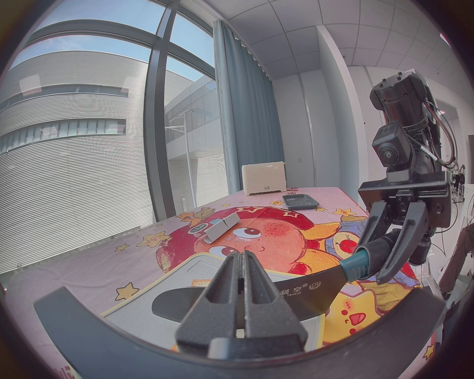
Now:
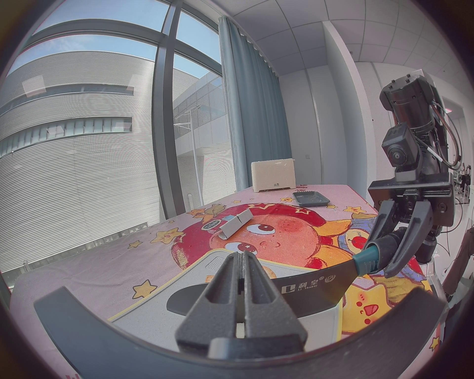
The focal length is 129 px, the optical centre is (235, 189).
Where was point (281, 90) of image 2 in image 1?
[275, 94]
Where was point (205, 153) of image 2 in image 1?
[199, 156]
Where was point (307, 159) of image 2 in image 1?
[299, 162]
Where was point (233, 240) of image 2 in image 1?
[218, 244]
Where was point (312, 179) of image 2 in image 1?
[304, 182]
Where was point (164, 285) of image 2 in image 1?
[146, 288]
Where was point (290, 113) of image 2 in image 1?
[283, 117]
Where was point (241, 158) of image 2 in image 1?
[233, 161]
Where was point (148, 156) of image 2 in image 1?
[139, 158]
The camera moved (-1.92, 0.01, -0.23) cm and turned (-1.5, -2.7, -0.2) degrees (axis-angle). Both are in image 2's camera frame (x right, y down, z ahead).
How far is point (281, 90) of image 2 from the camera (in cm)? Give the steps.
Match in image 1: (275, 94)
Lens distortion: too large to triangulate
Depth by eye ≈ 258.1 cm
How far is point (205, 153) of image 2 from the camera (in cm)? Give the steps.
Match in image 1: (199, 156)
Lens distortion: small
Corrected for the turn = (199, 156) rotated by (1.5, 2.7, 0.2) degrees = (205, 153)
Disparity in x = 205 - 205 = 0 px, too small to triangulate
Depth by eye ≈ 104.2 cm
